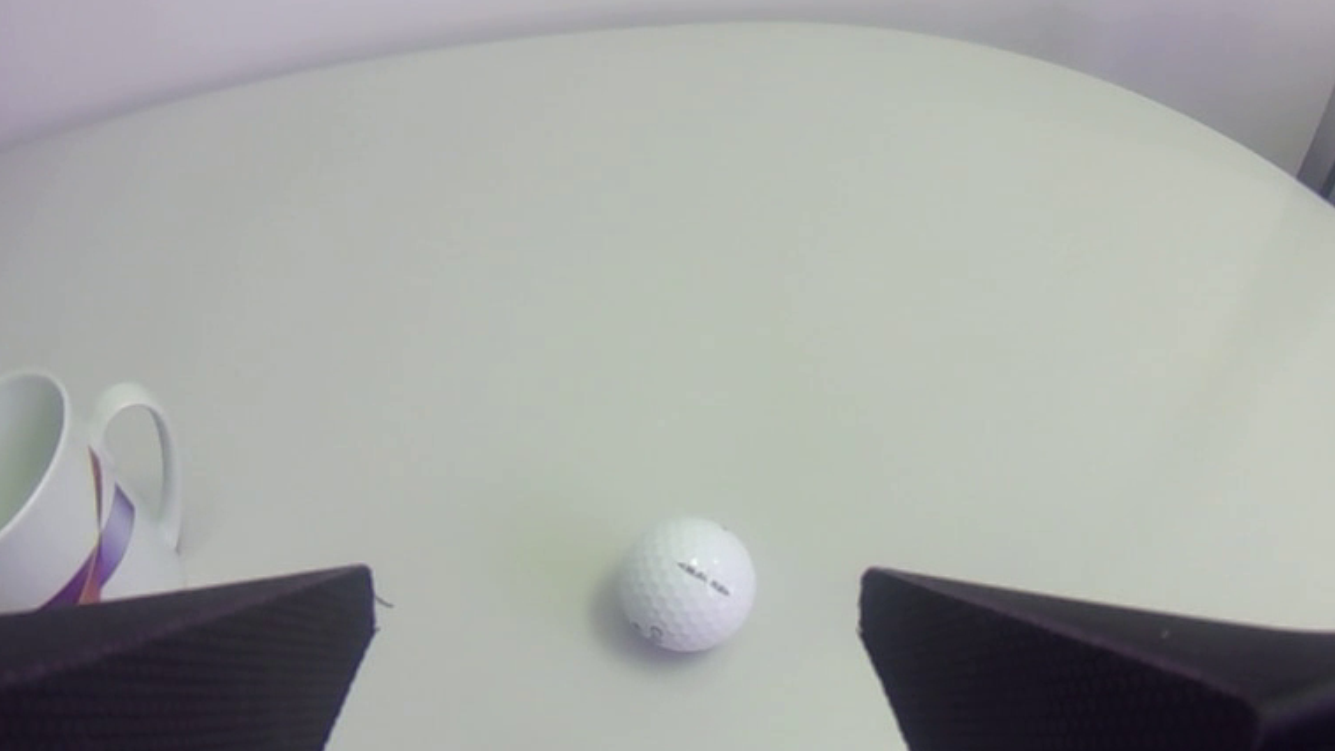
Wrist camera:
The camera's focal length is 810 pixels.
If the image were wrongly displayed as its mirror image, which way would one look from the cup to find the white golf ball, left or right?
Left.
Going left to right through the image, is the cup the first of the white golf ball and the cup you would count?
Yes.
